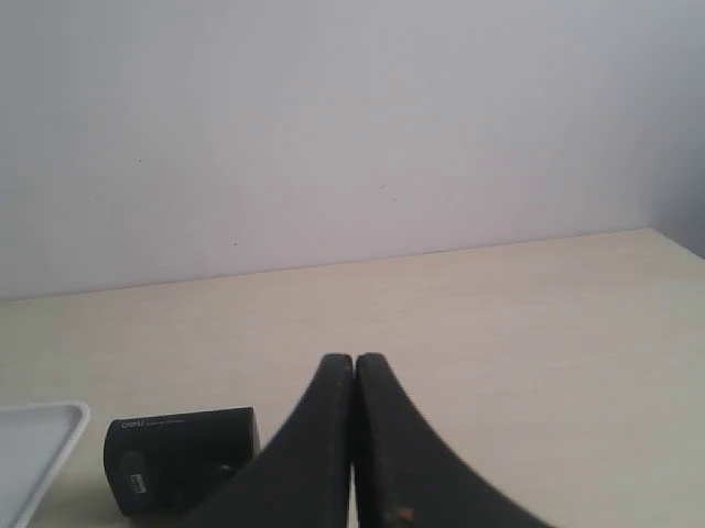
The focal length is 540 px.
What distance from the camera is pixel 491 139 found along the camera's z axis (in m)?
0.653

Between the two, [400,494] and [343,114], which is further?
[343,114]

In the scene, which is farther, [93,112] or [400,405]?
[93,112]

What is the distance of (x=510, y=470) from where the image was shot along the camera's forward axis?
379 mm

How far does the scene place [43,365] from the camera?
0.553 m

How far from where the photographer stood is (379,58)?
603mm

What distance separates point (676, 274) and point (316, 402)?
63.2 centimetres

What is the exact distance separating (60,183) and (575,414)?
1.943 ft

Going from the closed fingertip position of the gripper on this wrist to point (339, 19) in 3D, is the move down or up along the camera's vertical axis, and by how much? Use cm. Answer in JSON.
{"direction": "up", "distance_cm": 27.0}

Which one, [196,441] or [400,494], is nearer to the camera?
[400,494]

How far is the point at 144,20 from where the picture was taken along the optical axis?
568 millimetres

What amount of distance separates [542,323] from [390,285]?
0.178m

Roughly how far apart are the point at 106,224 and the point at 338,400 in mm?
646

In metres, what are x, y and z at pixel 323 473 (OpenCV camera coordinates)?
(-0.004, 0.031, 0.072)

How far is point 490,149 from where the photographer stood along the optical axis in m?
0.658

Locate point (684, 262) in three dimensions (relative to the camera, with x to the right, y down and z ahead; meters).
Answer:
(0.385, 0.023, 0.633)

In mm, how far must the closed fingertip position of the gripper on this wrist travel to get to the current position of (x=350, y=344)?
421

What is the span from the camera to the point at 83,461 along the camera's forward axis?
0.422m

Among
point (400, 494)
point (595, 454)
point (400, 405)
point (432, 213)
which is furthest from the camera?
point (432, 213)

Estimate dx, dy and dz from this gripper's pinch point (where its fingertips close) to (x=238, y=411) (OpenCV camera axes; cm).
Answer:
(-7.4, 8.1, 24.1)

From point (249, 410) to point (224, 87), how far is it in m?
0.381

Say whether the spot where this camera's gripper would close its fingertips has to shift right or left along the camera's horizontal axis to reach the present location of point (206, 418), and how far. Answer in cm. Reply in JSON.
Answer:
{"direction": "left", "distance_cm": 9.5}

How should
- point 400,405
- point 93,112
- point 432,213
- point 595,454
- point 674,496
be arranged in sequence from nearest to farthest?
point 400,405
point 674,496
point 595,454
point 93,112
point 432,213

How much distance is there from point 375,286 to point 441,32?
294mm

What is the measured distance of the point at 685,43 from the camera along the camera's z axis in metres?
0.619

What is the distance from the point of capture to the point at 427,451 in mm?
79

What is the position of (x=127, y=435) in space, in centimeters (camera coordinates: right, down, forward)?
(-14.2, 12.2, 34.7)
